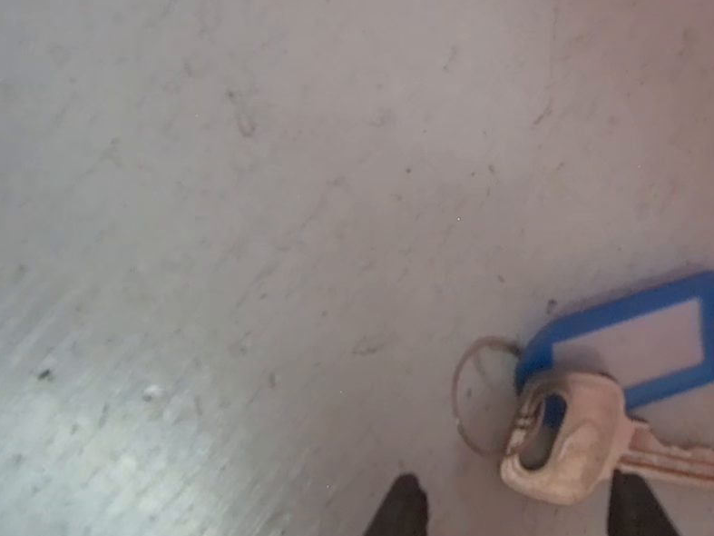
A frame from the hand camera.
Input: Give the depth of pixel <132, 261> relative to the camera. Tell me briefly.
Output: Roughly 113 millimetres.
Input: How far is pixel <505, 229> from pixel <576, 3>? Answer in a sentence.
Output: They're about 42 millimetres apart.
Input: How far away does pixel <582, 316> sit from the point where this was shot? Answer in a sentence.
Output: I'd say 109 millimetres.
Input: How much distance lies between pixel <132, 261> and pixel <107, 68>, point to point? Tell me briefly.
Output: Estimated: 29 millimetres.
